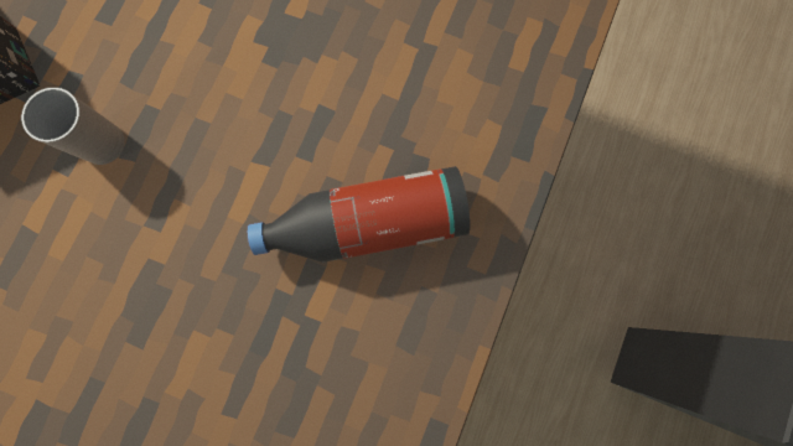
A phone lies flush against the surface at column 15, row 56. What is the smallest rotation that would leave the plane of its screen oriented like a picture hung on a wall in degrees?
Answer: roughly 0 degrees
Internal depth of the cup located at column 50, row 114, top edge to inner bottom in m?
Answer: roughly 0.08 metres
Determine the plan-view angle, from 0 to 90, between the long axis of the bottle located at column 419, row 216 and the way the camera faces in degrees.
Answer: roughly 80 degrees
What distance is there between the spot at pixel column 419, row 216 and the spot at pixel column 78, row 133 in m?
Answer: roughly 0.32 metres
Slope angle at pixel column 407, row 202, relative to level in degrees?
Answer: roughly 2 degrees
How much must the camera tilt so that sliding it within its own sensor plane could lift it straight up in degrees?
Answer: roughly 80 degrees
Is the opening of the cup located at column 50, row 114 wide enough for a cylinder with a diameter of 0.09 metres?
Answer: no
